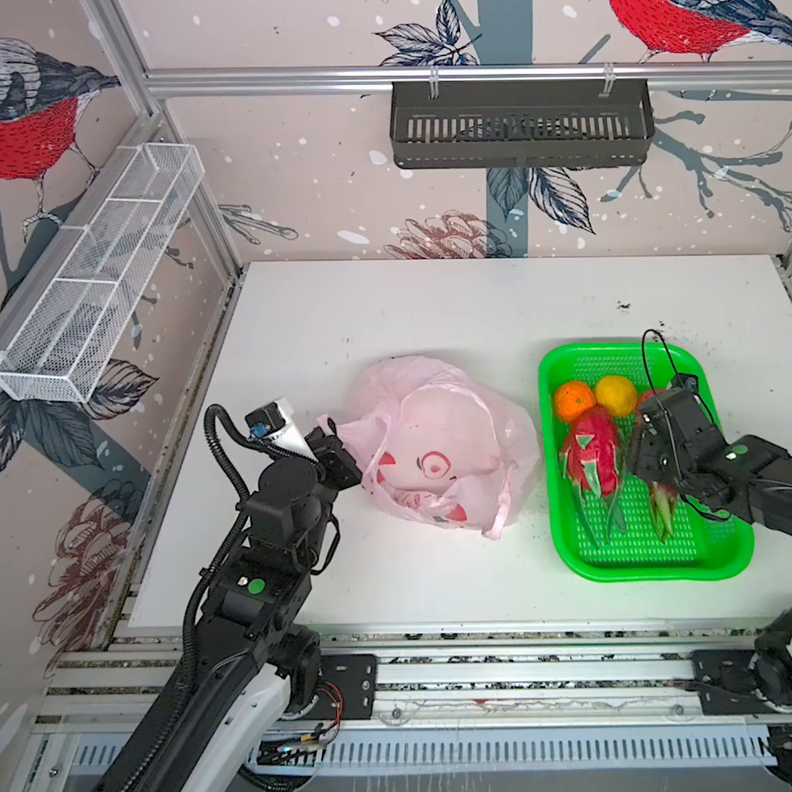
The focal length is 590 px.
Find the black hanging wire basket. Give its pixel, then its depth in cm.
(606, 121), 97.4 cm
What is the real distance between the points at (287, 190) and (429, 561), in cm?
75.9
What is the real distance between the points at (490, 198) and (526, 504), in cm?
59.7
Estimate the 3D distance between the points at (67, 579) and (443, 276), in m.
0.805
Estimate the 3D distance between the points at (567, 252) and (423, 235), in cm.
31.2
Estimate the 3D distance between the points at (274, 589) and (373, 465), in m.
0.209
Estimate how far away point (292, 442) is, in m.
0.692
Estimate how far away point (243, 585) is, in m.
0.573
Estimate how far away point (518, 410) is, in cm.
92.4
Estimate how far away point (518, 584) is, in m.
0.849
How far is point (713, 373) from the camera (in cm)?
108.4
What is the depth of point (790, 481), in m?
0.568
